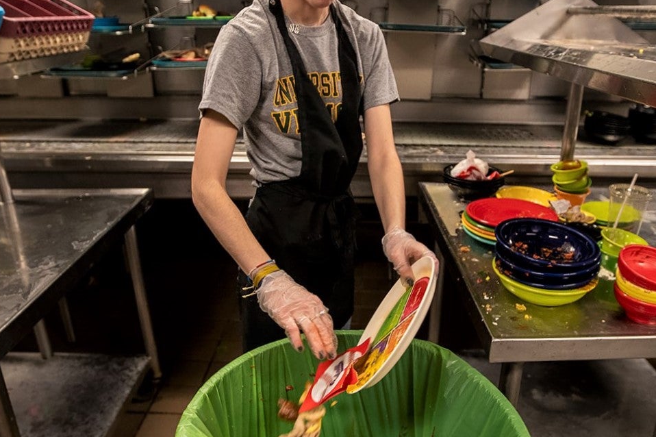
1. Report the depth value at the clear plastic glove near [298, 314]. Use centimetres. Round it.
The clear plastic glove near [298, 314] sits about 95 cm away.
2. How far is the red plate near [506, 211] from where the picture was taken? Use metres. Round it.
The depth is 1.38 m.
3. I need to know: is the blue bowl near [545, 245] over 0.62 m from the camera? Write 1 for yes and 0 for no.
1
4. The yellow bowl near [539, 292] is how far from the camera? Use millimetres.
Its depth is about 1051 mm.
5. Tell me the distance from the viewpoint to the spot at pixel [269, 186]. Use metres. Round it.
1.18 m, roughly.
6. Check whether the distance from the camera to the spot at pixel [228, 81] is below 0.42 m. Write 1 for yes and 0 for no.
0
